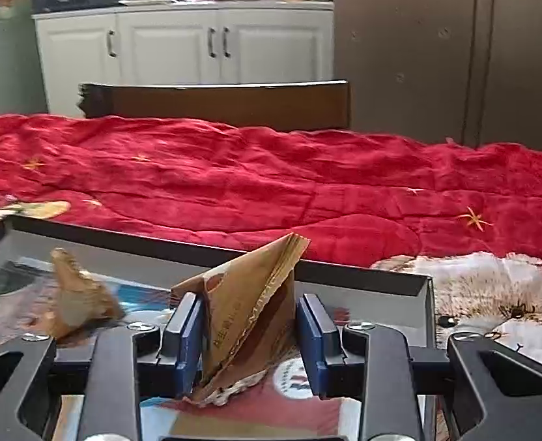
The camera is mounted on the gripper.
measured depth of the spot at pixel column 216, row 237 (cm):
38.9
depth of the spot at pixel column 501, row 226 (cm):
39.1
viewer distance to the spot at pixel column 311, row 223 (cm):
41.2
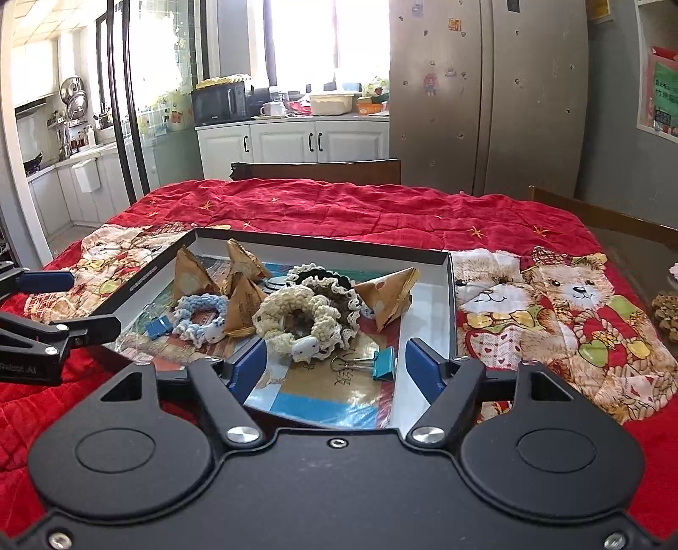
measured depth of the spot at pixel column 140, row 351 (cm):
24.4
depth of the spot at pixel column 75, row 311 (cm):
30.4
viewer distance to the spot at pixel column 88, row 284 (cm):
35.3
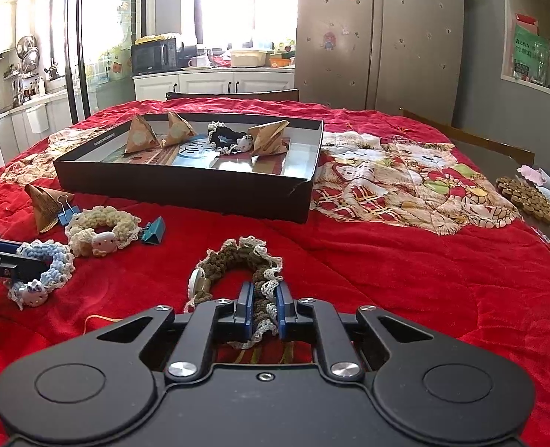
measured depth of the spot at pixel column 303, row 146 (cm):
38.0
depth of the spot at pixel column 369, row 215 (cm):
25.1
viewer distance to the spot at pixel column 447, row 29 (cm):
97.2
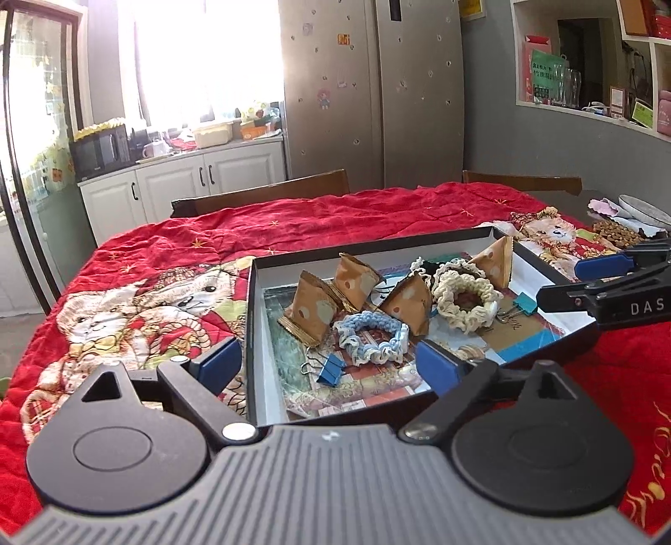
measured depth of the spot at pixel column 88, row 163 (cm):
144.8
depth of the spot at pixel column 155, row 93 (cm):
172.1
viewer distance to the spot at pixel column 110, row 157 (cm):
145.9
